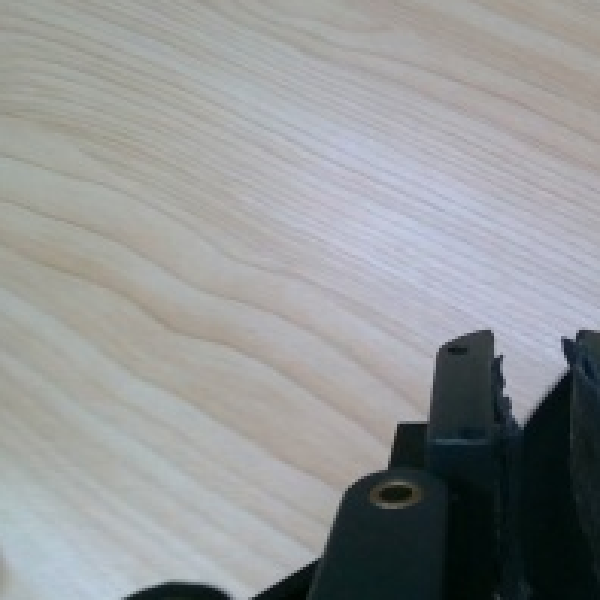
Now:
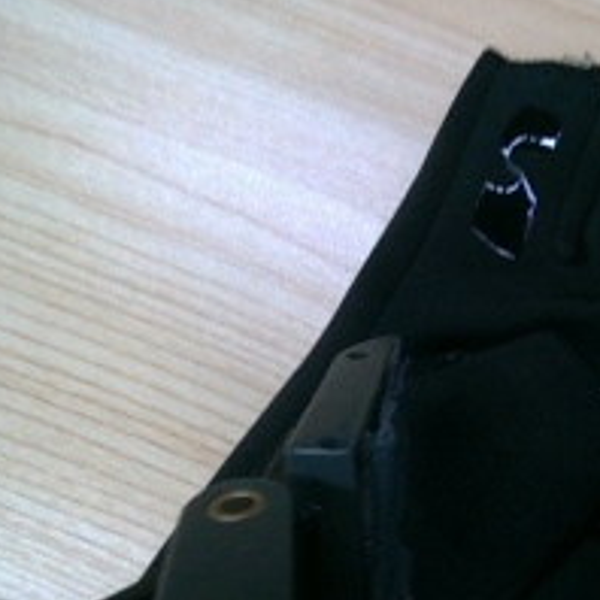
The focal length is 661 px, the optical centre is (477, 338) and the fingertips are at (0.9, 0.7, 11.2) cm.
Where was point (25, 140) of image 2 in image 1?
[483, 98]
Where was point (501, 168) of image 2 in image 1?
out of view
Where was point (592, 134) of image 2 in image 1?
out of view
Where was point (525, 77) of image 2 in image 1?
out of view
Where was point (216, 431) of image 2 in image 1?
out of view
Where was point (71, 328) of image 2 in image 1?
[513, 215]
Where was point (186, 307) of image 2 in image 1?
[592, 211]
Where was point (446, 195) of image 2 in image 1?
out of view
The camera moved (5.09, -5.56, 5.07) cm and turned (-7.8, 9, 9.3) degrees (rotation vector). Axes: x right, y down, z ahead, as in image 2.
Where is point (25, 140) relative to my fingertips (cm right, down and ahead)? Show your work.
Match in image 1: (483, 98)
Lens distortion: small
Corrected for the turn = (483, 98) rotated by (7.8, -9, -9.3) degrees = (326, -3)
Disparity in x = 326 - 25 = 301 px
Pixels from centre = 326 - 477 = -151 px
Depth = (focal length * move right - pixels from centre * move ahead) / disparity = (661 * 5.09 - (-151) * 5.07) / 301 = (3364.49 - (-765.57)) / 301 = 4130.06 / 301 = 13.7 cm
Right of the camera ~ -9.5 cm
Down from the camera ~ -4.2 cm
Offset = (right, down, depth) - fingertips = (-9.5, -4.2, 13.7) - (0.9, 0.7, 11.2) = (-10.4, -4.9, 2.5) cm
Between the fingers? no
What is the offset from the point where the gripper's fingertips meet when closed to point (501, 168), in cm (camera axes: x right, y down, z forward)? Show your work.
Match in image 1: out of view, so can't triangulate
Depth by eye ~ 12.6 cm
Right of the camera = (x - centre x) * depth / focal length = (501 - 477) * 12.6 / 661 = 0.5 cm
Down from the camera = (y - centre y) * depth / focal length = (168 - 338) * 12.6 / 661 = -3.2 cm
Offset = (right, down, depth) - fingertips = (0.5, -3.2, 12.6) - (0.9, 0.7, 11.2) = (-0.4, -3.9, 1.4) cm
Between the fingers? no
